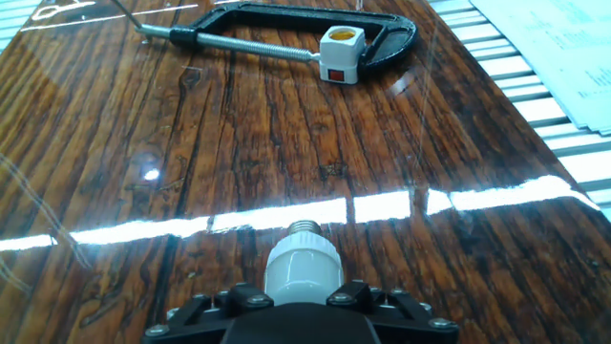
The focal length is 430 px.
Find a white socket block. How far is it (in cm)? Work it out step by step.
Pixel: (340, 51)
Edge pixels: (338, 82), (345, 26)
Size in pixels = sqrt((345 - 338)^2 + (82 - 26)^2) = 56 px
Actual size: about 6.1 cm
Depth = focal length * actual size / size in pixels = 430 * 6.1 / 56 = 46.8 cm
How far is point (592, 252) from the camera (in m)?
0.294
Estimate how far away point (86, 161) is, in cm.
41.9
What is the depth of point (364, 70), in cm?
45.7
